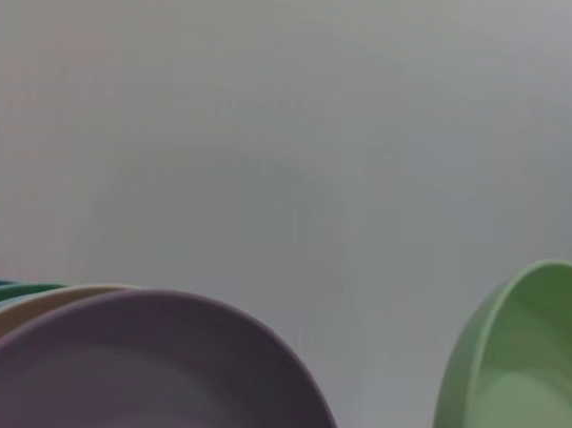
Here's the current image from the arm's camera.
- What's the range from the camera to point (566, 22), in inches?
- ~25.2in
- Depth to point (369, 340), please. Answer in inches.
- ~20.6in
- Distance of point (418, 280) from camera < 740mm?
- Yes
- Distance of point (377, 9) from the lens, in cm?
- ~54.0cm
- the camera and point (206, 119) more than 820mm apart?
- No
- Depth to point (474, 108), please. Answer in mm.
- ~584mm
